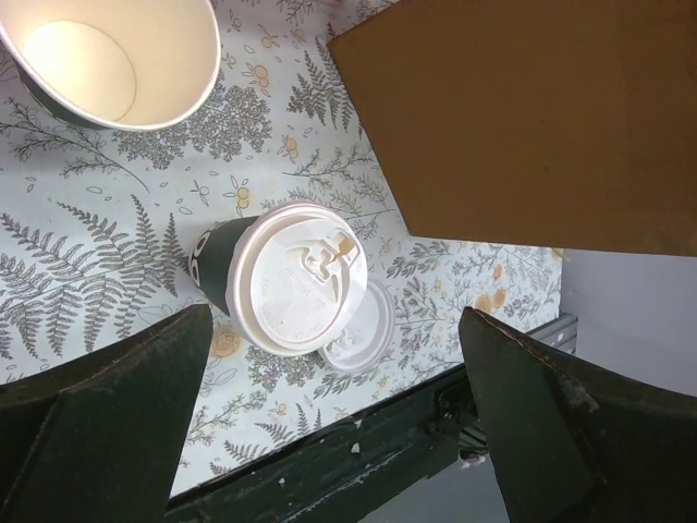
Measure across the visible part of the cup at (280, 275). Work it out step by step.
Real span ≈ 8.5 cm
Edge pixels: (231, 318), (344, 221)
Apparent span = √((344 - 231)² + (318 - 221)²) = 149 px
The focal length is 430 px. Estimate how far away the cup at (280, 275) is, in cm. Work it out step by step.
Distance from the camera = focal length · real span / apparent span = 430 · 8.5 / 149 = 24.5 cm
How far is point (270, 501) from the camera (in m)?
0.394
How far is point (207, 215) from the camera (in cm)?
32.2
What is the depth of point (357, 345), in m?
0.417
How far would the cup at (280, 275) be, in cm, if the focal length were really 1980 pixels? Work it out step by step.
Distance from the camera = focal length · real span / apparent span = 1980 · 8.5 / 149 = 113.0 cm
